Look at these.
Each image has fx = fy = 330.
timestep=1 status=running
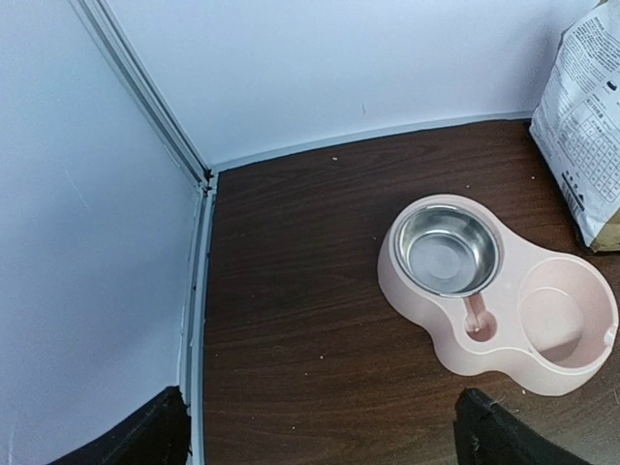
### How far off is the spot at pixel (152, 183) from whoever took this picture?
0.433 meters

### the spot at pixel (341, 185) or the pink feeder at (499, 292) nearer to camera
the pink feeder at (499, 292)

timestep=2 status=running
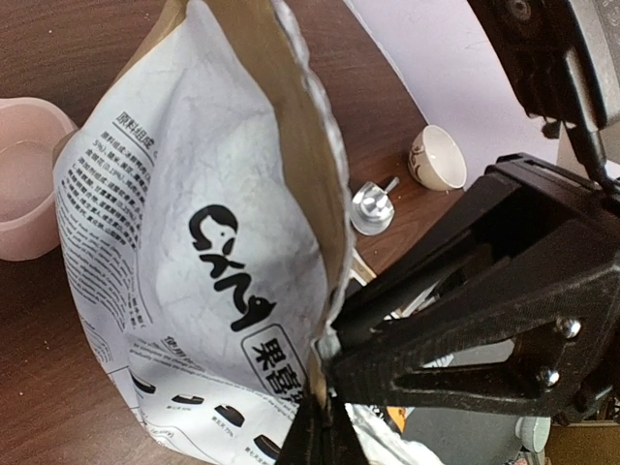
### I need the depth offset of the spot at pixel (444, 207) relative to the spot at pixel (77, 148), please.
0.479 meters

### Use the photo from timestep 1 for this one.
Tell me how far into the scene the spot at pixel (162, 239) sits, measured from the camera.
0.438 meters

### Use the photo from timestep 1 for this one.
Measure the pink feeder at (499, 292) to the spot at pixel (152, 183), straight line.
0.470 meters

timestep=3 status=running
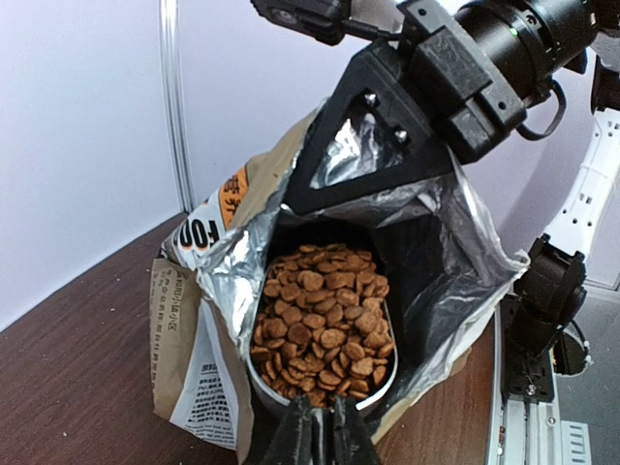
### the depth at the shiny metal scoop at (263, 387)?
0.101 meters

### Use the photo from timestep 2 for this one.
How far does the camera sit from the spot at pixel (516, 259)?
0.073 meters

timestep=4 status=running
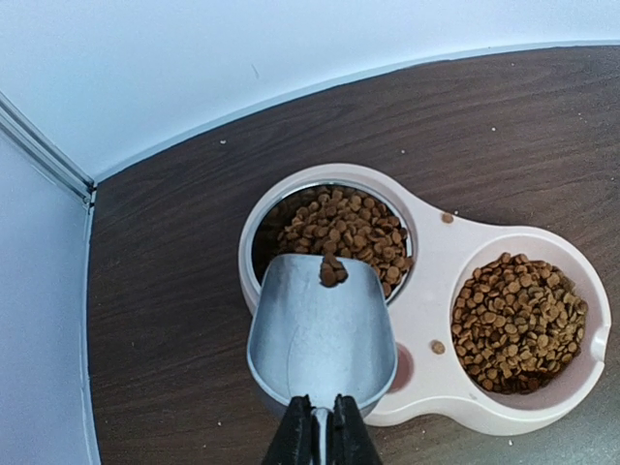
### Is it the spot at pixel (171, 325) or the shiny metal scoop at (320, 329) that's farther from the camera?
the spot at pixel (171, 325)

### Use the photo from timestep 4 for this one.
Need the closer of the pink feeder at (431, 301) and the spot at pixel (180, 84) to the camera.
the pink feeder at (431, 301)

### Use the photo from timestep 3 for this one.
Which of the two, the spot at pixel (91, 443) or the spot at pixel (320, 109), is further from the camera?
the spot at pixel (91, 443)

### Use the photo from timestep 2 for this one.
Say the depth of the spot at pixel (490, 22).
0.069 meters

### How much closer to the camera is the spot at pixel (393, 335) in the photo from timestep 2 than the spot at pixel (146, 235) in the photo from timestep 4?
0.249 meters

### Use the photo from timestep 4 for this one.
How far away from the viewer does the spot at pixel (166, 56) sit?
0.305 meters

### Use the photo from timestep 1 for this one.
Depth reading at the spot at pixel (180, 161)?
0.522 meters

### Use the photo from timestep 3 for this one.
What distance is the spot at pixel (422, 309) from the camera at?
0.157 meters

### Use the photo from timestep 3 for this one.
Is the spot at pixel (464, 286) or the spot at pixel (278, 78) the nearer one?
the spot at pixel (464, 286)

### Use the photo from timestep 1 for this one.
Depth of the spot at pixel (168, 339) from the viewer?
0.395 meters

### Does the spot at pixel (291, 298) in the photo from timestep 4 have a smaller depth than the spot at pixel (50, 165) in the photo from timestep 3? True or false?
true

